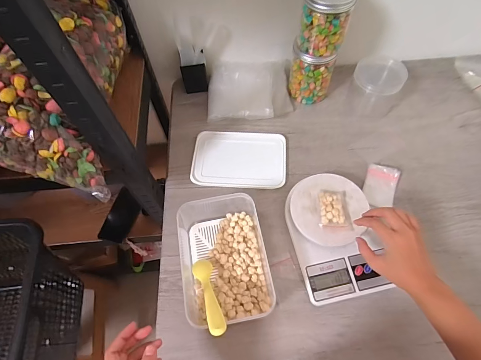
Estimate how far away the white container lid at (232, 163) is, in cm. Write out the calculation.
Edges: (192, 158), (286, 162)
True size ≈ 19.4 cm
Size in the image = √((286 - 192)² + (162 - 158)²) = 94 px
Focal length ≈ 300 px
Depth = focal length × true size / size in the image = 300 × 19.4 / 94 = 61.9 cm
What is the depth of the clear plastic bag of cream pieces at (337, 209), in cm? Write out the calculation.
Edges: (335, 190), (335, 228)
True size ≈ 6.4 cm
Size in the image = 228 - 190 = 38 px
Depth = focal length × true size / size in the image = 300 × 6.4 / 38 = 50.5 cm
